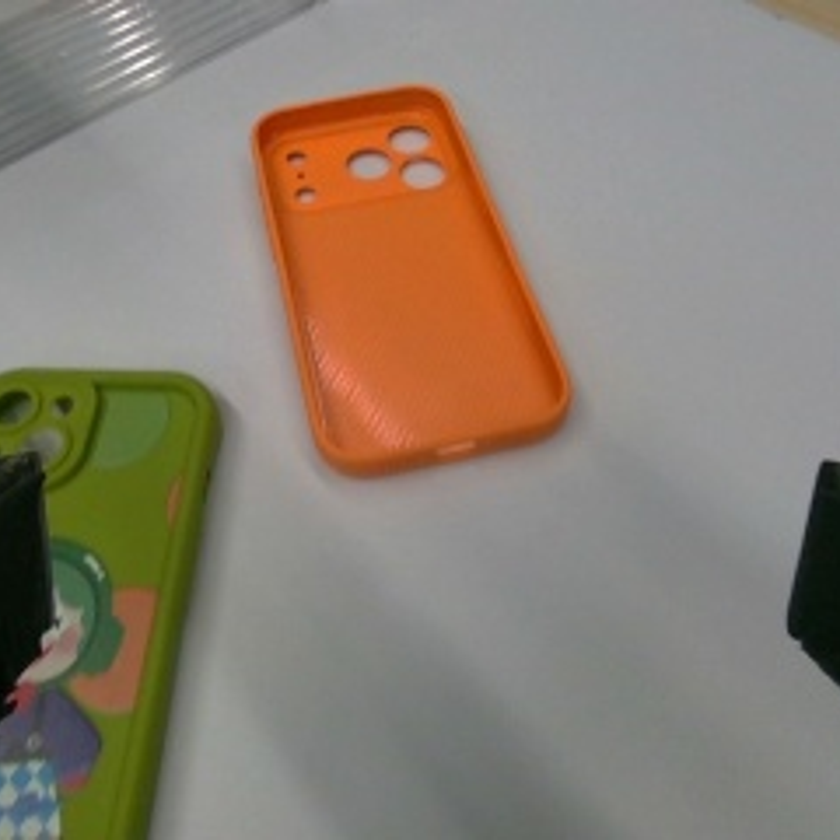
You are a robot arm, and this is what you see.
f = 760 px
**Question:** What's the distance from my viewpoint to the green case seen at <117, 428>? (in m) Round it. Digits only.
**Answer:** 0.22

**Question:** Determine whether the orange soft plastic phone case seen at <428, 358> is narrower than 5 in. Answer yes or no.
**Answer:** yes

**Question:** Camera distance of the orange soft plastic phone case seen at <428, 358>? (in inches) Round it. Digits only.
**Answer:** 9

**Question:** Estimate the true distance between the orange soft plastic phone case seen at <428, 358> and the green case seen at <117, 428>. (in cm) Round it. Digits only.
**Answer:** 9

